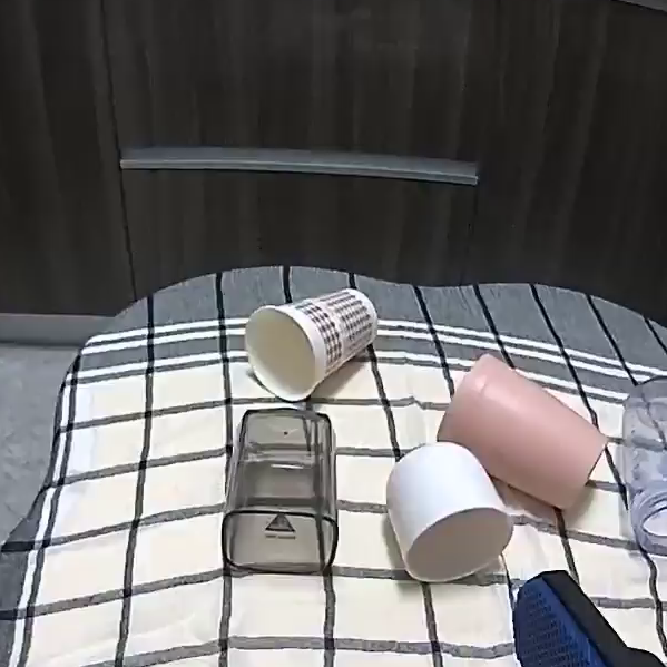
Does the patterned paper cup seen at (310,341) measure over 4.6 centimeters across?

Yes

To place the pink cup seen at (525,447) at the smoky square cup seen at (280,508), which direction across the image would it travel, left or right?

Left

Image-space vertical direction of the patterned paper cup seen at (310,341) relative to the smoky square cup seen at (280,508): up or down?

Up

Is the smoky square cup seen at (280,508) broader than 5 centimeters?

Yes

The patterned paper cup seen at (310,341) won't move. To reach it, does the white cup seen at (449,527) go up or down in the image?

Up

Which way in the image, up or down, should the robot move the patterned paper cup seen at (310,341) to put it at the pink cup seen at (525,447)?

Down

